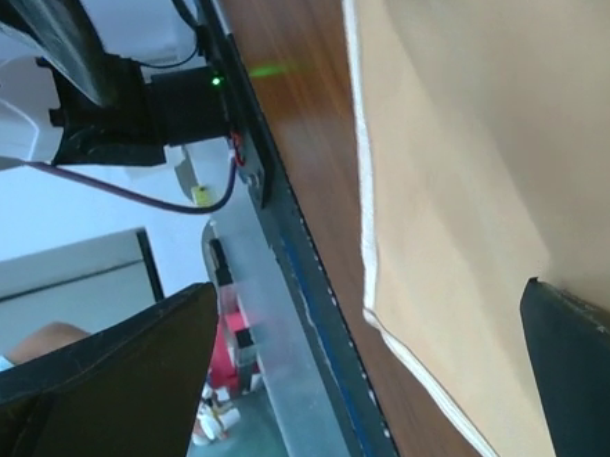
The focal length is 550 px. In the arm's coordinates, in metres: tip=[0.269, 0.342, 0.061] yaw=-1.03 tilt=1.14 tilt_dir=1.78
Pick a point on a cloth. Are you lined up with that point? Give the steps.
Cloth: at (581, 112)
Where the gripper would land if it went straight down: (506, 246)
Offset right in the picture ≈ 0.019 m
Offset up in the picture ≈ 0.051 m
Picture right, in the arm's axes = (cos(yaw), sin(yaw)) = (cos(-1.03), sin(-1.03)) = (0.515, -0.857)
Picture up, in the arm's axes = (-sin(yaw), cos(yaw)) = (0.857, 0.515)
Move = offset right × picture right + offset up × picture up = 0.019 × (0.515, -0.857) + 0.051 × (0.857, 0.515) = (0.053, 0.010) m
Goal = tip + move = (0.269, 0.342) + (0.053, 0.010) = (0.322, 0.352) m
Distance to move = √(0.053² + 0.010²) = 0.054 m
Lined up (within 0.02 m)? 0.054 ≥ 0.02, so no
